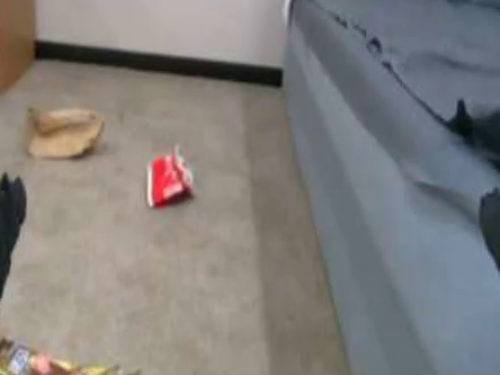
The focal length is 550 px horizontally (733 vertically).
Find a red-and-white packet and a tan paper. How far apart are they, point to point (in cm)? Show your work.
Red-and-white packet: pixel (168, 172), depth ≈ 116.7 cm
Tan paper: pixel (63, 133), depth ≈ 125.6 cm
Offset in the image plane ≈ 25.7 cm
Depth offset = 125.6 - 116.7 = 8.9 cm
Distance = sqrt(offset in the image plane^2 + depth offset^2) = sqrt(25.7^2 + 8.9^2) = 27.2 cm
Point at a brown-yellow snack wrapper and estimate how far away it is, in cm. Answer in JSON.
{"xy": [10, 360], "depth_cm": 70.3}
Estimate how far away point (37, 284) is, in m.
0.860
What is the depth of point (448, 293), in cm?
43.5
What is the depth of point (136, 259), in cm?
94.7
